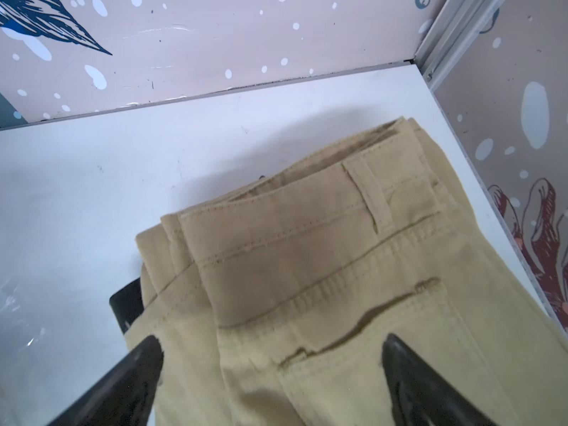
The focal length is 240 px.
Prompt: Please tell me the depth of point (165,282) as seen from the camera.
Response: approximately 6.2in

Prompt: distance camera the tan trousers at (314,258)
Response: approximately 6.2in

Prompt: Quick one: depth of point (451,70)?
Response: approximately 14.1in

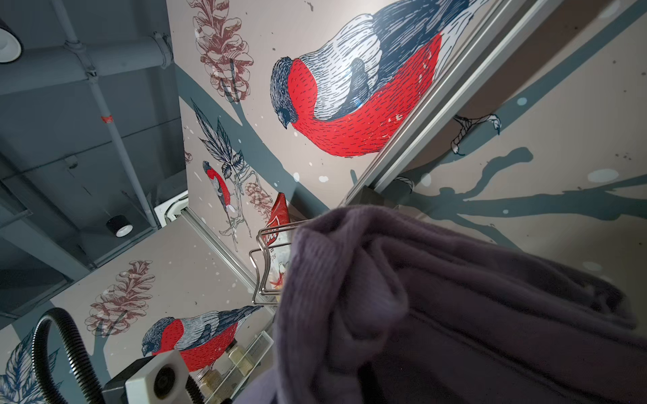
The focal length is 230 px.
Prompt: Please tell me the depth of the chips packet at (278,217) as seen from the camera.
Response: approximately 19.7in

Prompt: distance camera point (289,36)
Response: approximately 13.6in

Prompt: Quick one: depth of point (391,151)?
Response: approximately 10.5in

